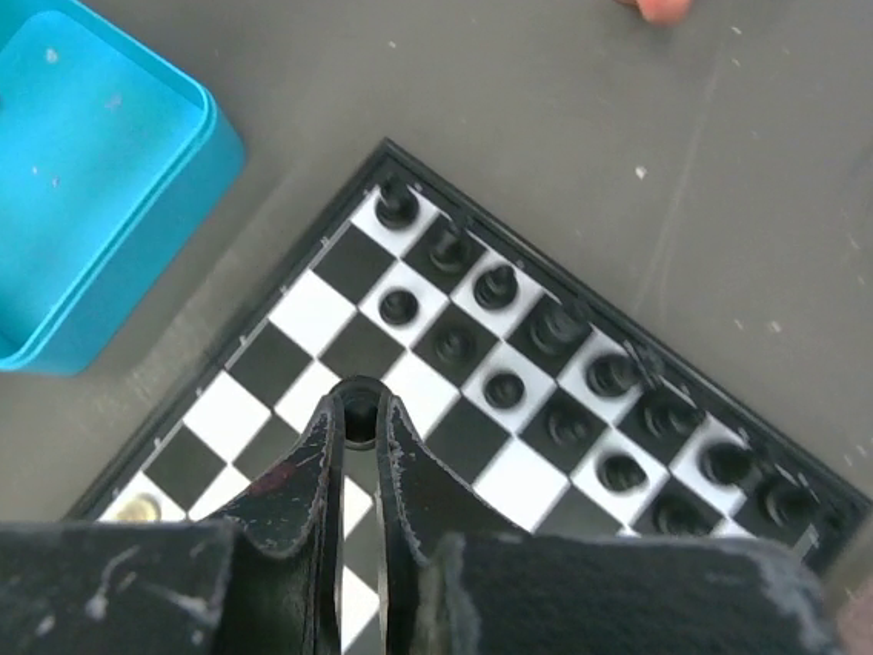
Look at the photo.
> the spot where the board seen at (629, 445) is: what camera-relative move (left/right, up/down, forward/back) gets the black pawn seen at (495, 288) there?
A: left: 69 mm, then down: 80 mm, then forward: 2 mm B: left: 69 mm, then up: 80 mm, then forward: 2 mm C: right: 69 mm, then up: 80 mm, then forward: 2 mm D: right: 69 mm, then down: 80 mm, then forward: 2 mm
D: right: 69 mm, then down: 80 mm, then forward: 2 mm
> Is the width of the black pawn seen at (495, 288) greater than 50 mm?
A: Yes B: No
B: No
